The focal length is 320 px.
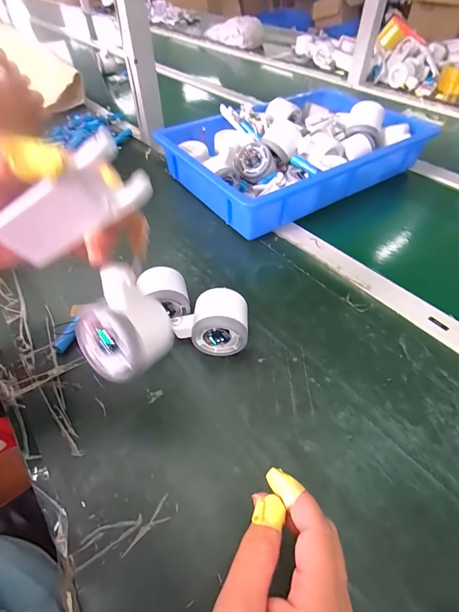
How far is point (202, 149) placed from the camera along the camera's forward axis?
1.779 feet

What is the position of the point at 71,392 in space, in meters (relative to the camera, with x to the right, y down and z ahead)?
(-0.161, 0.088, 0.328)

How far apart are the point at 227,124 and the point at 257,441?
53.7 centimetres

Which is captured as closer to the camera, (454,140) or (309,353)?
(309,353)

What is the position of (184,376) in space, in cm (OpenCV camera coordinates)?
(-4.8, 7.4, 34.3)

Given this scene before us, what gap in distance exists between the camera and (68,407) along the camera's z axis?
12.61 inches

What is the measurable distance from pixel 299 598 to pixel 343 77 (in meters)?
1.193

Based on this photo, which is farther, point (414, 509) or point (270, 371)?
point (270, 371)

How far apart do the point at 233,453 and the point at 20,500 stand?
324mm

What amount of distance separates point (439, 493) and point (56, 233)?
1.172 feet

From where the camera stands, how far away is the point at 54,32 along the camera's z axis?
1677 mm

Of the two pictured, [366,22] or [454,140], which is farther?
[454,140]

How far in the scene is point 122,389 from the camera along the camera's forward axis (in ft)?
1.090

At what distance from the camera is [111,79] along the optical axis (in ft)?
3.231

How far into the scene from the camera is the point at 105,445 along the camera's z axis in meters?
0.299

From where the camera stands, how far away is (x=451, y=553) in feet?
0.800

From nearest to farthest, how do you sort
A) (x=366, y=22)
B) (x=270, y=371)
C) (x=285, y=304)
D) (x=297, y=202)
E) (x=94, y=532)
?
(x=94, y=532) < (x=270, y=371) < (x=285, y=304) < (x=297, y=202) < (x=366, y=22)

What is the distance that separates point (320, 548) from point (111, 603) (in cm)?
16.3

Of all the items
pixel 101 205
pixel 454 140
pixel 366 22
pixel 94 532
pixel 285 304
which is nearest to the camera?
pixel 101 205

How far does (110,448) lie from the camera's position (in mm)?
298

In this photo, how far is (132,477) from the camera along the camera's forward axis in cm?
28.1

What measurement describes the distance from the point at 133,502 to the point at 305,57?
1367 millimetres

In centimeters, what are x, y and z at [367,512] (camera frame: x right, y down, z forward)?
(11.2, 16.8, 26.2)
